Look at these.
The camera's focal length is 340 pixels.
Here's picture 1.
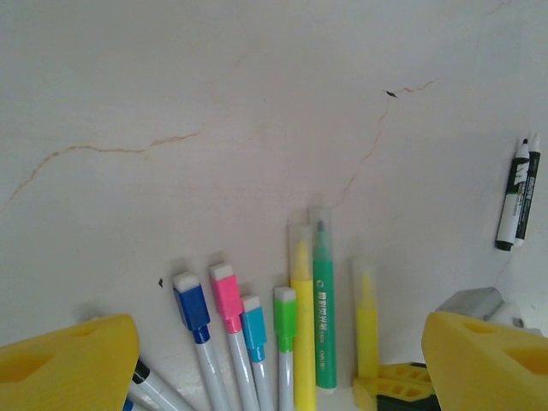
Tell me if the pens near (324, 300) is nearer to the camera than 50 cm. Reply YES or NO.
YES.

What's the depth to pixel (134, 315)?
17.5 cm.

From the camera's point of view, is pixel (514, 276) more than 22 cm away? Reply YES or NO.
YES.

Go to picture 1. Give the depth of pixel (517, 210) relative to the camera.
37.0 cm.

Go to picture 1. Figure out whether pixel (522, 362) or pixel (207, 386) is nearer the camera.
Pixel (522, 362).

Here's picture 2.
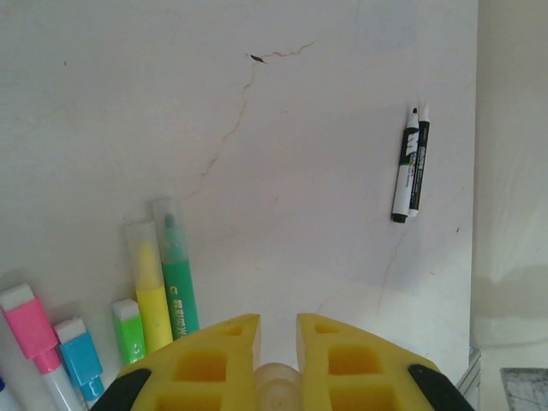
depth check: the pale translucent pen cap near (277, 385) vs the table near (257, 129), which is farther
The table.

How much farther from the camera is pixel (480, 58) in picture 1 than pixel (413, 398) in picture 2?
28.3 cm.

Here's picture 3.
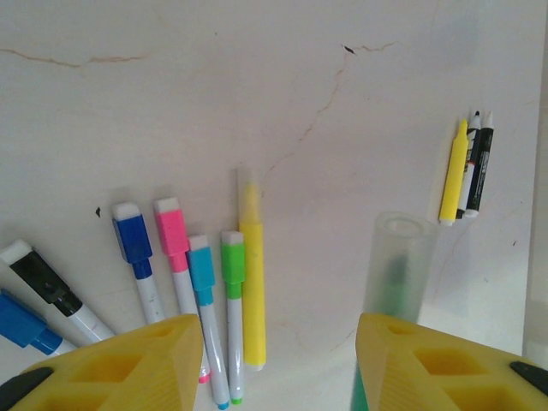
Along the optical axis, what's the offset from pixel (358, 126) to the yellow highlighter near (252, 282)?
-6.7 cm.

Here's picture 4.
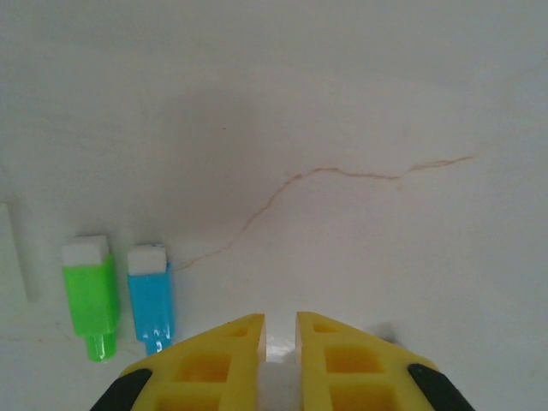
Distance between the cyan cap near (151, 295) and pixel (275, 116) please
7.1 cm.

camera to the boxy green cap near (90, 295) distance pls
10.4 cm.

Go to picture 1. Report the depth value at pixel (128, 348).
8.9 cm.

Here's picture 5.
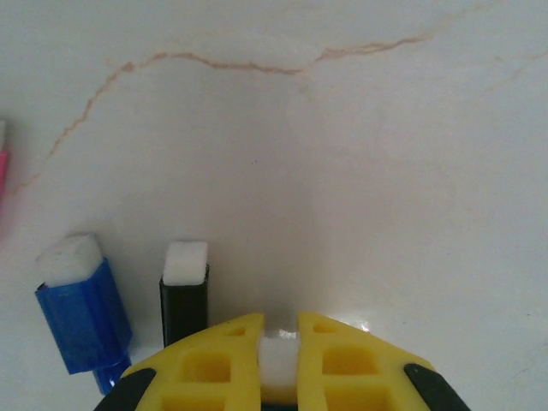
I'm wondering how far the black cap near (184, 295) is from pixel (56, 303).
2.7 cm.

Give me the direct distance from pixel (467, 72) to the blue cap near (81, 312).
10.8 cm.

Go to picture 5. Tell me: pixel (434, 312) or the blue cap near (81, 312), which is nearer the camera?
The blue cap near (81, 312).

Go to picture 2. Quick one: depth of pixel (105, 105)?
16.8 cm.

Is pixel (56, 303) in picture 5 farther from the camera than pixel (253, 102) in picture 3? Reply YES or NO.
NO.

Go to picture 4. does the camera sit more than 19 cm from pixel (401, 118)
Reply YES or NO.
NO.

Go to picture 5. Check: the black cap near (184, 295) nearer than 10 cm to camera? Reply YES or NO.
YES.

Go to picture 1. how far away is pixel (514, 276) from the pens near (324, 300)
31.7 cm.

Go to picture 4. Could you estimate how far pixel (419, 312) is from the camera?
14.0 cm.

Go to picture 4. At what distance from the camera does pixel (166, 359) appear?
6.7 cm.

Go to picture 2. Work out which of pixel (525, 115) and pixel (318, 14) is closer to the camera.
Pixel (318, 14).

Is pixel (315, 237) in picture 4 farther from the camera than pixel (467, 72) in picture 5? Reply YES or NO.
YES.

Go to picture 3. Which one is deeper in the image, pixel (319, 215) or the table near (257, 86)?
Pixel (319, 215).

